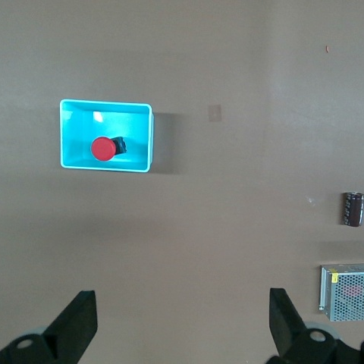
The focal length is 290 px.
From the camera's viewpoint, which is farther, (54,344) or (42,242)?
(42,242)

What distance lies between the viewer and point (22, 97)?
551mm

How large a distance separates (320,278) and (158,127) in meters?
0.437

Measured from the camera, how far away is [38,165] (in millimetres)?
567

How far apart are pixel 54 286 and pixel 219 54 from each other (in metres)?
0.546

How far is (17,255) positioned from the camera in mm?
594

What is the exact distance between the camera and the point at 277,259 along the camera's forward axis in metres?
0.568

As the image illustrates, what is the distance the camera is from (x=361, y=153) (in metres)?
0.530

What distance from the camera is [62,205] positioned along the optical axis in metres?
0.575

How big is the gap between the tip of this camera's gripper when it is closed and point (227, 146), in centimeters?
40.9

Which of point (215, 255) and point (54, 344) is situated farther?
point (215, 255)

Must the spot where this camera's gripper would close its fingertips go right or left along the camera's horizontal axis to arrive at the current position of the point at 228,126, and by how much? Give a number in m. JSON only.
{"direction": "right", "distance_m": 0.085}

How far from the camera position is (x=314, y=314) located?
580 millimetres

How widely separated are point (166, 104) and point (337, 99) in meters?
0.314

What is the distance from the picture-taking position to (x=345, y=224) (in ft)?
1.807

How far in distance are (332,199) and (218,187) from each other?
0.221m

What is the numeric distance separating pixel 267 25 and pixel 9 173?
0.544 metres

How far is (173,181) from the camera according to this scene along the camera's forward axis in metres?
0.558

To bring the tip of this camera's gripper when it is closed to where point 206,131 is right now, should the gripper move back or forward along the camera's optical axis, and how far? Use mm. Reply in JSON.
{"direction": "forward", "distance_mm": 377}

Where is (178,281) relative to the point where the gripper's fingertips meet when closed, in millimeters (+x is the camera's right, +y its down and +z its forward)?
(-8, 135, 421)

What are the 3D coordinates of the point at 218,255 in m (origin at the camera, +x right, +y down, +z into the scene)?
(0.071, 0.144, 0.573)

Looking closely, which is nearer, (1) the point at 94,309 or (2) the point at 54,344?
(2) the point at 54,344

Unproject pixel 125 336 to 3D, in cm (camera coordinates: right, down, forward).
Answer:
(-11.6, 31.8, 60.8)

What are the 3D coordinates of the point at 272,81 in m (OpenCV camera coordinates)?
(0.164, -0.182, 0.522)

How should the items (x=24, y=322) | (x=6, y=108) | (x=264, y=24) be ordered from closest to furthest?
(x=264, y=24) < (x=6, y=108) < (x=24, y=322)

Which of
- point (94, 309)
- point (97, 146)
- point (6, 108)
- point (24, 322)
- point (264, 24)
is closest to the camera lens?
point (94, 309)

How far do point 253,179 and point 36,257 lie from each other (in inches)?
17.67
